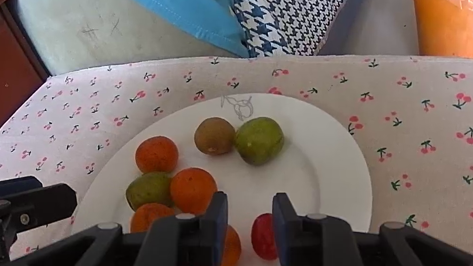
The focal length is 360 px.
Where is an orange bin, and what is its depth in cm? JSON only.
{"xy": [456, 25], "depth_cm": 55.0}
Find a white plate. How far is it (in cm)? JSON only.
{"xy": [321, 167], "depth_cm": 21.7}
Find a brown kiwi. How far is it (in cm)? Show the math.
Position in the image: (215, 135)
Opposite edges: (214, 117), (214, 155)
Span in the image = 155 - 117 = 38 px
Actual span ≈ 2.7 cm
Depth = focal length × actual span / span in the image = 360 × 2.7 / 38 = 25.6 cm
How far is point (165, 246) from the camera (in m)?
0.079
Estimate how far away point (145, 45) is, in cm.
37.8
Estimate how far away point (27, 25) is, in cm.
44.7
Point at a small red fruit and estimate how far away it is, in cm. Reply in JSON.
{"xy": [263, 234], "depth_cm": 18.2}
